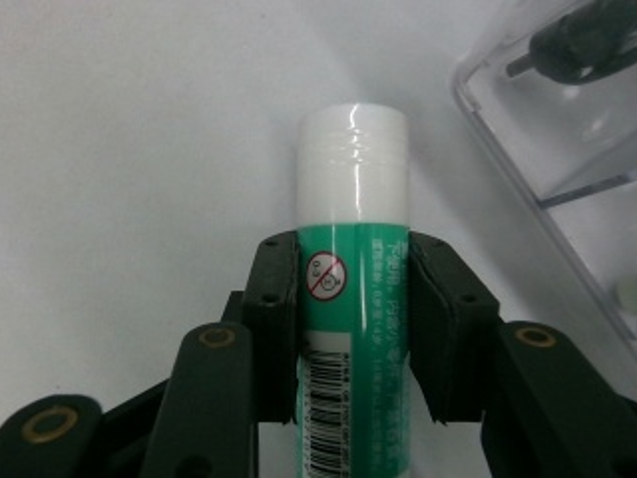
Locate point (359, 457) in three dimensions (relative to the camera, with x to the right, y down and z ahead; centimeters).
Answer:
(0.7, 3.6, 7.1)

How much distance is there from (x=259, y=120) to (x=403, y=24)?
0.158ft

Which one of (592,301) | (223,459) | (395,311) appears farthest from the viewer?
(592,301)

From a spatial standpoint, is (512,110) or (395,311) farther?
(512,110)

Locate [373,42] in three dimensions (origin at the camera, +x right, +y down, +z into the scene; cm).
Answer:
(1.5, -5.4, 12.0)

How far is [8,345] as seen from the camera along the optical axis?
0.365ft

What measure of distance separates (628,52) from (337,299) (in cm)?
7.7

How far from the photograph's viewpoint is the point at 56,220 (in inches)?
4.50

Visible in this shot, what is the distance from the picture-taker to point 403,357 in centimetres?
7.6

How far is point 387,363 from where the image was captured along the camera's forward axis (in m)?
0.074

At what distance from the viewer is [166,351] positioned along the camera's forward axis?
0.111 m

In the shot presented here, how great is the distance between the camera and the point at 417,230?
4.52 inches

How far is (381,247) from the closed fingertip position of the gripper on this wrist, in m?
0.038

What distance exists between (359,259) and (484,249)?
0.055m

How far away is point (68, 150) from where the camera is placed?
0.381 feet

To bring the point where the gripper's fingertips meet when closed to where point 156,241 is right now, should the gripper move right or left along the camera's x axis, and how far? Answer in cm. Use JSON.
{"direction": "left", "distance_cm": 5.1}

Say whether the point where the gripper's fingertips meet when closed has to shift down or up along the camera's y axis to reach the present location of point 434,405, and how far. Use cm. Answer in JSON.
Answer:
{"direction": "down", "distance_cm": 2.1}

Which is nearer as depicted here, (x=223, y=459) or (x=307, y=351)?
(x=223, y=459)

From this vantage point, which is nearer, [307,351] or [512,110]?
[307,351]

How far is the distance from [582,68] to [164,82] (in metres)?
0.102

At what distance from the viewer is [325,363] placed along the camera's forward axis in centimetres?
7.3

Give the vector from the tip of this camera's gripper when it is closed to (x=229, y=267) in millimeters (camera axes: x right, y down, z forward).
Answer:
(-31, 1, 1)

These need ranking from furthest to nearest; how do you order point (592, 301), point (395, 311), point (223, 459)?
point (592, 301)
point (395, 311)
point (223, 459)

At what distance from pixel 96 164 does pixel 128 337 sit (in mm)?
47

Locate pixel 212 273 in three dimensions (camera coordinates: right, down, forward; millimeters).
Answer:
(-28, 9, 113)

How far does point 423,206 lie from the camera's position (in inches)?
4.55

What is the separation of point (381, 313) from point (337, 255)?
1.2 cm
